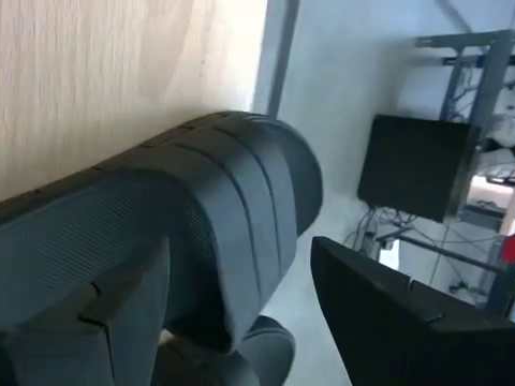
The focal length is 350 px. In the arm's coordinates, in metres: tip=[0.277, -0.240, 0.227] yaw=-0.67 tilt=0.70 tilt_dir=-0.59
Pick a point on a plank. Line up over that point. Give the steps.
Plank: at (28, 85)
Where the gripper would land: (167, 208)
Offset right in the picture ≈ -0.036 m
Offset up in the picture ≈ 0.049 m
Picture right, in the arm's axes = (cos(yaw), sin(yaw)) = (cos(-0.67), sin(-0.67)) = (0.784, -0.621)
Picture up, in the arm's axes = (-sin(yaw), cos(yaw)) = (0.621, 0.784)
Move = offset right × picture right + offset up × picture up = -0.036 × (0.784, -0.621) + 0.049 × (0.621, 0.784) = (0.002, 0.061) m
New position = tip + move = (0.277, -0.240) + (0.002, 0.061) = (0.279, -0.179) m
Distance to move = √(0.002² + 0.061²) = 0.061 m
Lined up to begin with (within 0.02 m)? 0.061 ≥ 0.02, so no
